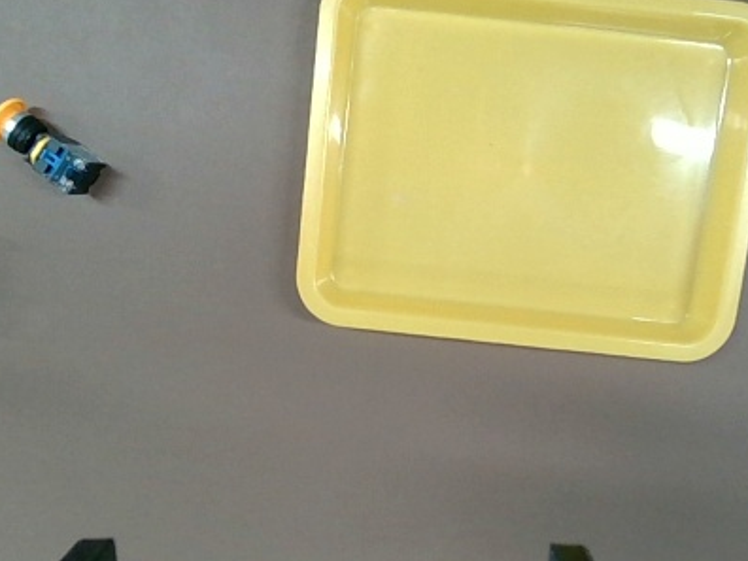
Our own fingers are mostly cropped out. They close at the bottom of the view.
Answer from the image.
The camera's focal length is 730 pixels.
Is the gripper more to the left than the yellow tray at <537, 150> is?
Yep.
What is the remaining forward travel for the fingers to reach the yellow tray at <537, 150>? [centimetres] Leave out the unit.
41.2
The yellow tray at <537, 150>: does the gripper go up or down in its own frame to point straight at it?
up
